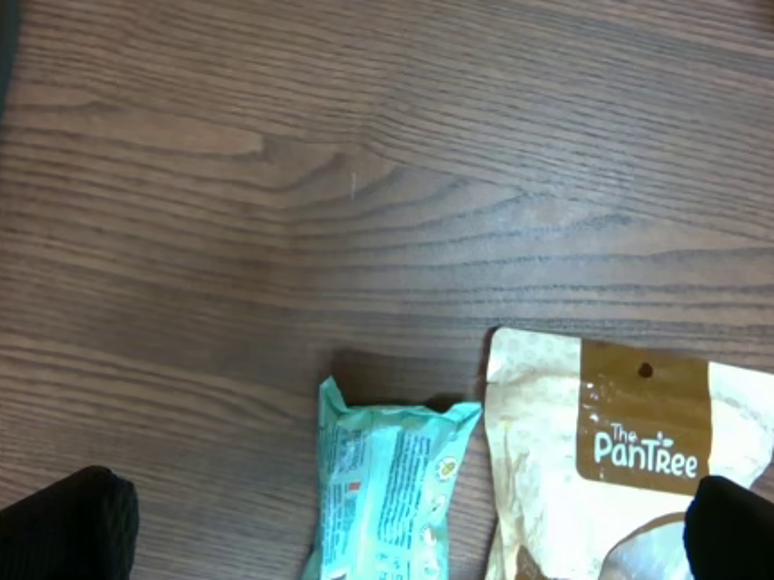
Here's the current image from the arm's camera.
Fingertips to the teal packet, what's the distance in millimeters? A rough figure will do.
176 mm

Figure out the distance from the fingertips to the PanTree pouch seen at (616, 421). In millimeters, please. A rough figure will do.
207 mm

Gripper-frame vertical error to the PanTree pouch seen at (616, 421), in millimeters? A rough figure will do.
101 mm down

